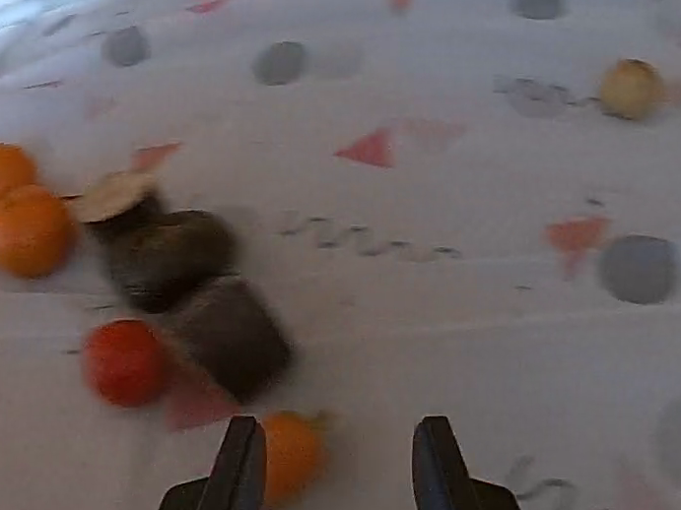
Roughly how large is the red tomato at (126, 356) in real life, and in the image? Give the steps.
Actual size ~ 2.8 cm
Endpoints: (126, 319), (126, 407)
Size in the image = 407 - 319 = 88 px
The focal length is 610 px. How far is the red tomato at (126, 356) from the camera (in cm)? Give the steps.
Depth = focal length * actual size / size in the image = 610 * 2.8 / 88 = 19.4 cm
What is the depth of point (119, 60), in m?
0.326
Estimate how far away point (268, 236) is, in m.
0.229
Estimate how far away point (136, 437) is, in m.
0.182
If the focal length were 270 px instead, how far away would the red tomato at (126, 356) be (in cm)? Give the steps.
Depth = focal length * actual size / size in the image = 270 * 2.8 / 88 = 8.6 cm
